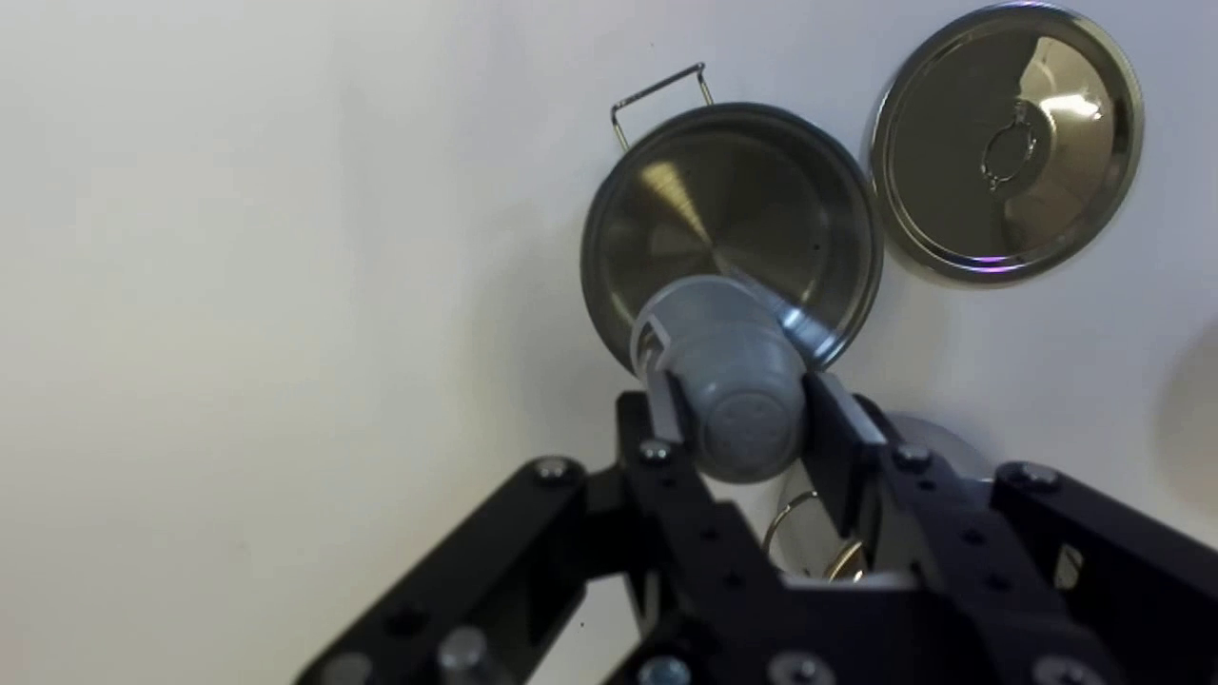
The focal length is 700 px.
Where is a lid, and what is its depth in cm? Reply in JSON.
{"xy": [1009, 143], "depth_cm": 25.4}
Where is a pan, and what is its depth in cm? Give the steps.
Position in the image: (761, 191)
Opposite edges: (587, 216), (875, 215)
Size in pixels = sqrt((875 - 587)^2 + (216 - 215)^2) = 288 px
Actual size: about 9.6 cm
Distance from the camera = focal length * actual size / size in pixels = 700 * 9.6 / 288 = 23.3 cm
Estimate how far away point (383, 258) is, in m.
0.27
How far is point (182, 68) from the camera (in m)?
0.25
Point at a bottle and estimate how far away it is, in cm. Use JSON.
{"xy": [714, 334], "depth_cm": 17.0}
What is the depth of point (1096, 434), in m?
0.28
